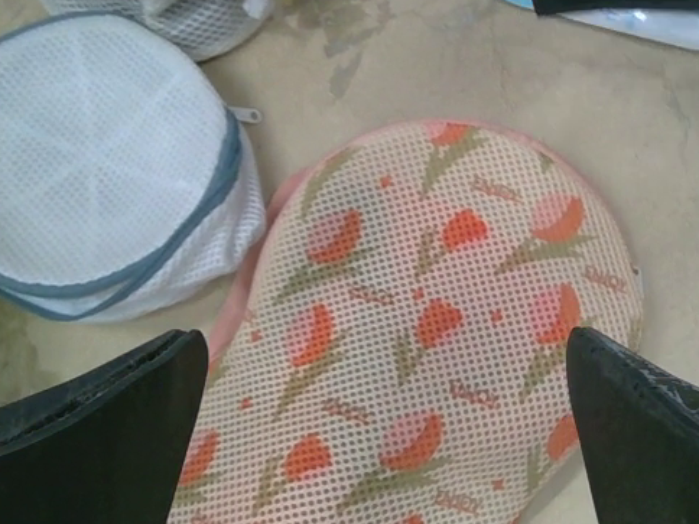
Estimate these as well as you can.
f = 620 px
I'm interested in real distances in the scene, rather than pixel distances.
The straight-line distance between the spot at pixel (386,165) and the spot at pixel (254,72) is 14 centimetres.
Comparing how far the spot at pixel (224,38) and the spot at pixel (503,166) are from the camera, the nearer is the spot at pixel (503,166).
The range from the camera to the spot at pixel (256,331) is 29 centimetres.
From the lens, the spot at pixel (608,186) is about 32 centimetres away.
The camera is separated from the spot at pixel (254,72) by 38 centimetres.
The distance from the spot at pixel (256,331) to the spot at pixel (503,166) is 14 centimetres.
From the spot at pixel (246,25) to the spot at pixel (608,186) it is 23 centimetres.
